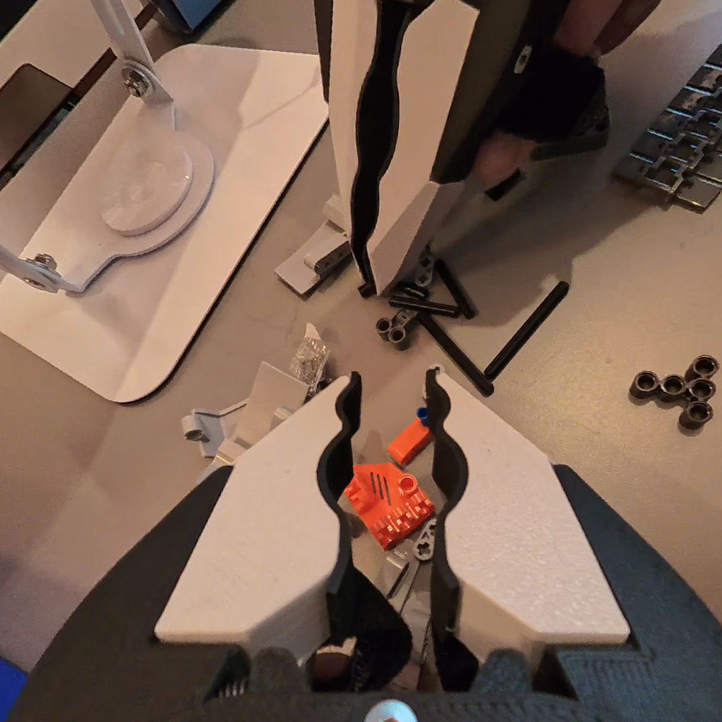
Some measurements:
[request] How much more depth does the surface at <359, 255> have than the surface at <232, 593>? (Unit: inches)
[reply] ~5.1 in
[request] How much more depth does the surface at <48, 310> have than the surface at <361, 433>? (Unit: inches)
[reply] ~4.1 in
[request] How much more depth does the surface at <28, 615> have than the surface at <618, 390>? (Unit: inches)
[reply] ~2.1 in
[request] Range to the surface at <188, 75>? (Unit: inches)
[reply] ~13.0 in
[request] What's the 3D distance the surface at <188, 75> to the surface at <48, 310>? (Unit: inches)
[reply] ~7.0 in
